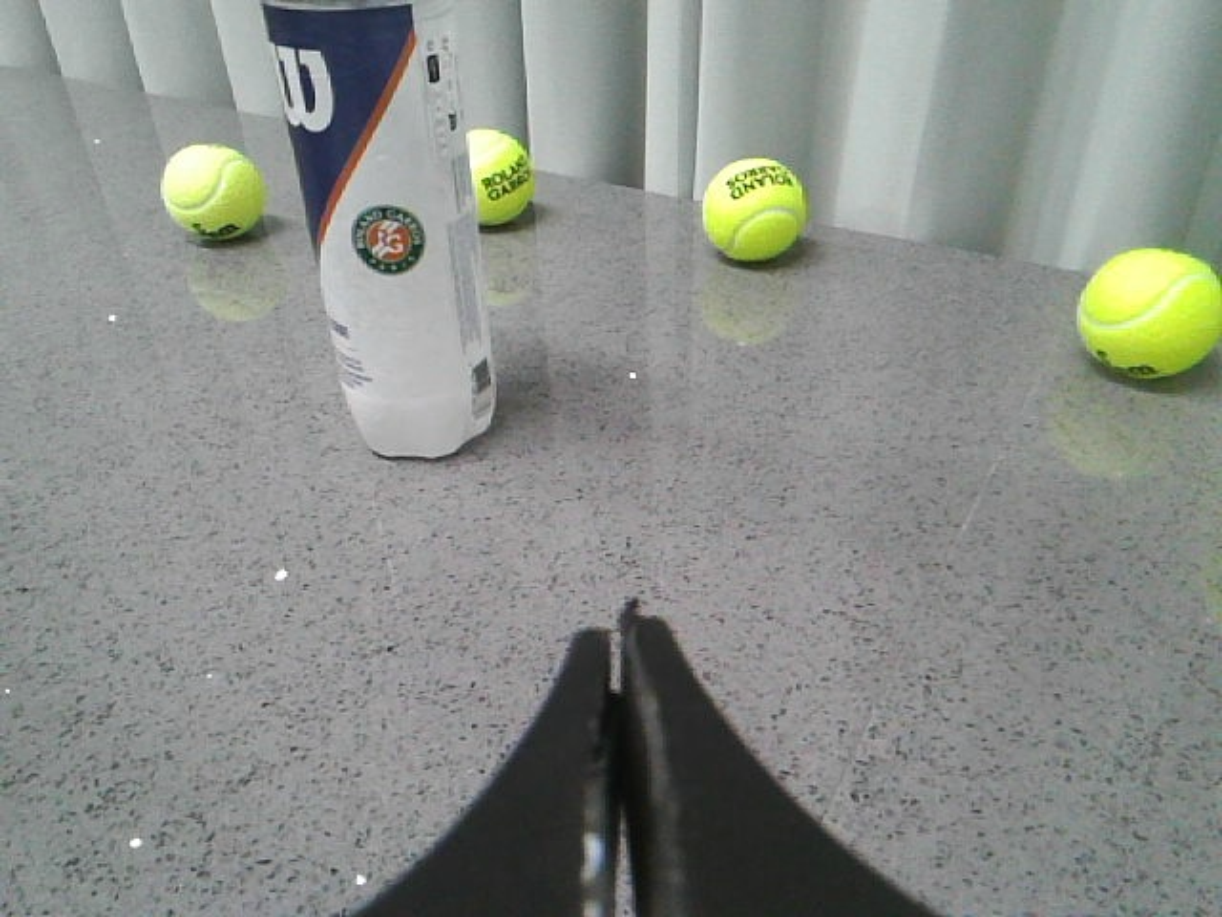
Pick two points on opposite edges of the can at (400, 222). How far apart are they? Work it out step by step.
True size ≈ 6.6 cm
Edge pixels: (311, 233), (474, 214)
Size in pixels = √((474 - 311)² + (233 - 214)²) = 164 px
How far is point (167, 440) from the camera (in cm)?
47.0
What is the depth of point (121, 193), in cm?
75.1
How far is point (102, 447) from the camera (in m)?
0.46
